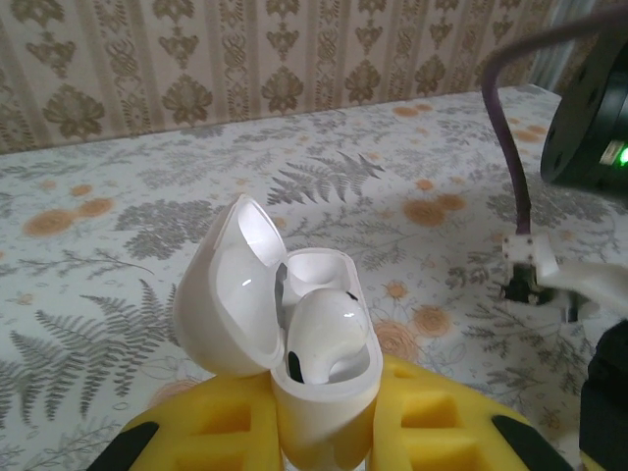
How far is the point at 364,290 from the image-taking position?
0.317 meters

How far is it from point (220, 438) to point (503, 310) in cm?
30.3

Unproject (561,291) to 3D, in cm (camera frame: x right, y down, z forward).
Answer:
(13.4, 3.1, 20.7)

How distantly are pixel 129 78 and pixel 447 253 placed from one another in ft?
1.459

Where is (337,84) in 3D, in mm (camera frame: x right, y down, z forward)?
(32, -245, 618)

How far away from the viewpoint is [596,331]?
0.300 meters

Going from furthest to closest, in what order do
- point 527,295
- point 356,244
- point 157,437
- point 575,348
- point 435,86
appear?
point 435,86, point 356,244, point 575,348, point 527,295, point 157,437

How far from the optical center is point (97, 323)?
27.7 centimetres

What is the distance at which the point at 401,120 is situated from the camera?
1.912 ft

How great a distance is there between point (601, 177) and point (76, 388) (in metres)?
0.301

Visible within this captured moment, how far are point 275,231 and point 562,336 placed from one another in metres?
0.286

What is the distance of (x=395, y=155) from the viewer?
1.629 ft

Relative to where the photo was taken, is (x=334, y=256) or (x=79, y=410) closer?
(x=334, y=256)

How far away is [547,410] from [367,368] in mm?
245

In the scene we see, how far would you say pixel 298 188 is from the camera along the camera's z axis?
425mm

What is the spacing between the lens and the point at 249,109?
1.906 feet

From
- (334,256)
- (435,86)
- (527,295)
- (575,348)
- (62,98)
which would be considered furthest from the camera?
(435,86)

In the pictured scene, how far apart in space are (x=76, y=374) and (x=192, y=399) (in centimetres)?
23.1

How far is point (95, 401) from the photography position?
23.4 centimetres

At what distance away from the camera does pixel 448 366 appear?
0.268m

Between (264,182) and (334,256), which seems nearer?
(334,256)

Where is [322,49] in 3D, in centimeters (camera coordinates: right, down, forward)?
(0.7, -28.1, 57.2)

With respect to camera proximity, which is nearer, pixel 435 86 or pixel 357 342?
pixel 357 342
